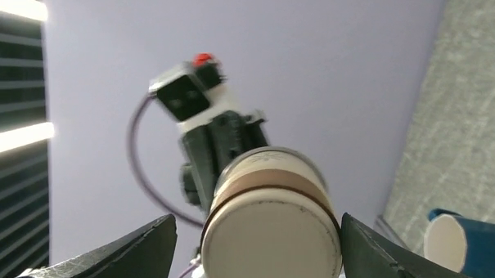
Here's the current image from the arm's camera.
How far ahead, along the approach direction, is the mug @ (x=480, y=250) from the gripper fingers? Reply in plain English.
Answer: Roughly 9.7 cm ahead of the tips.
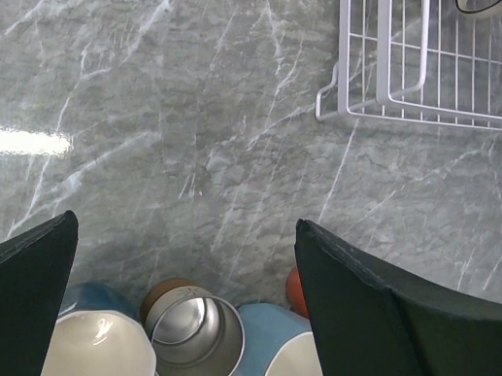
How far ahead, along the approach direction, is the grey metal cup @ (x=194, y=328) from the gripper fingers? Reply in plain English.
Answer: Roughly 4.2 cm ahead of the tips.
